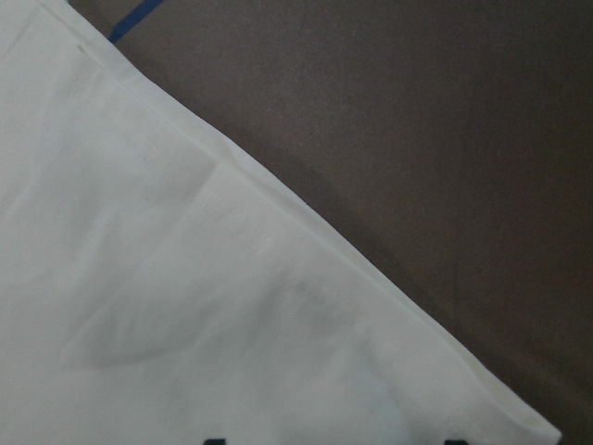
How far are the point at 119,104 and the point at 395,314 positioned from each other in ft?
0.545

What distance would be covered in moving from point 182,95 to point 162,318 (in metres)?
0.109

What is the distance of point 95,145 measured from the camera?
0.210 m

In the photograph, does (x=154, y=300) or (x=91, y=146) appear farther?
(x=91, y=146)

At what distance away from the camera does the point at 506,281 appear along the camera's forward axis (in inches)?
6.09

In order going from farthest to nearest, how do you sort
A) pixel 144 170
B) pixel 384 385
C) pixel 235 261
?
pixel 144 170 → pixel 235 261 → pixel 384 385

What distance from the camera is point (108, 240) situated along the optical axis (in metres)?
0.193

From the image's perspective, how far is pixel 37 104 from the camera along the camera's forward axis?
0.229 metres

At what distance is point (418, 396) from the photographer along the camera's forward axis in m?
0.148

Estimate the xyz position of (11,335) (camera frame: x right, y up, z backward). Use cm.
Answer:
(-12.7, -5.1, -18.9)

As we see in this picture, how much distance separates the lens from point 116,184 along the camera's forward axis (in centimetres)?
20.0

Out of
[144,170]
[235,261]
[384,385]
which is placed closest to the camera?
[384,385]

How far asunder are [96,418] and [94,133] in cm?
13.1

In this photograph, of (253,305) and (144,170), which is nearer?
(253,305)

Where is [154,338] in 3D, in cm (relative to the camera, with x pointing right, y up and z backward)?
(-5.9, -4.8, -17.6)

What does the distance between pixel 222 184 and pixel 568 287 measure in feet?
0.454

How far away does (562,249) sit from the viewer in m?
0.154

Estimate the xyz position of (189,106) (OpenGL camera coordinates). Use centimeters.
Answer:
(-5.3, 5.6, -21.0)

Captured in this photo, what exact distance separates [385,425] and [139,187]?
143 mm

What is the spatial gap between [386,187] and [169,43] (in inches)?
5.53

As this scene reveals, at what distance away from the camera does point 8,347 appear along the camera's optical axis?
18.8 centimetres

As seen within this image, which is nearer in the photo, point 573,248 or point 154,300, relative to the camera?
point 573,248

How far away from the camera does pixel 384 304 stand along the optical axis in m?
0.160
